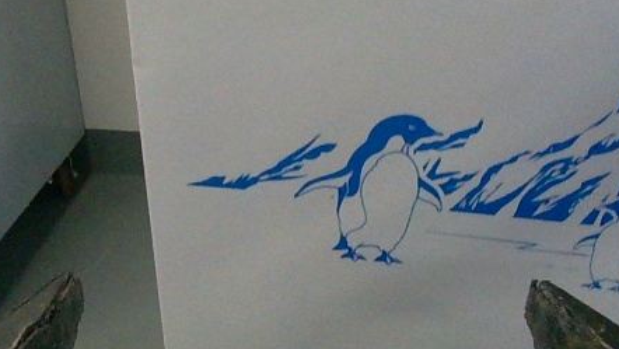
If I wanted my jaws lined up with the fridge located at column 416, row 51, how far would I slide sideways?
9 cm right
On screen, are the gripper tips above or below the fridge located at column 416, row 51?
below
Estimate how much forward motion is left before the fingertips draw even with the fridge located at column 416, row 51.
26 cm
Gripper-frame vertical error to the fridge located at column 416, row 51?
3 cm down
